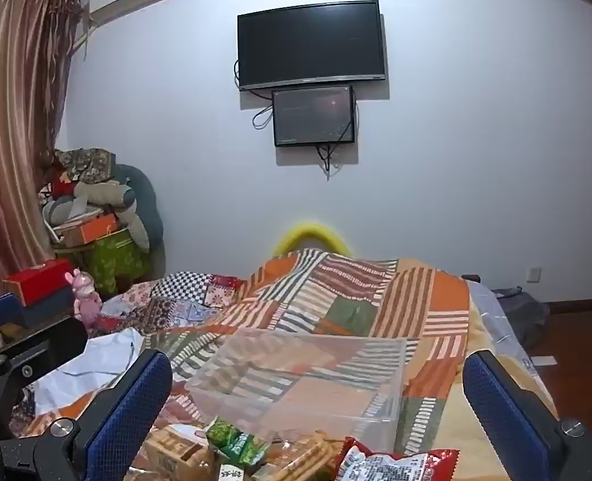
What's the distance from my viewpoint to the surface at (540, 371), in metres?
1.170
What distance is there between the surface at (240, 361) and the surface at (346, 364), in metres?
0.165
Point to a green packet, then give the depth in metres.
(235, 441), 0.313 meters
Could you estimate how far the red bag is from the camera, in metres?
0.213
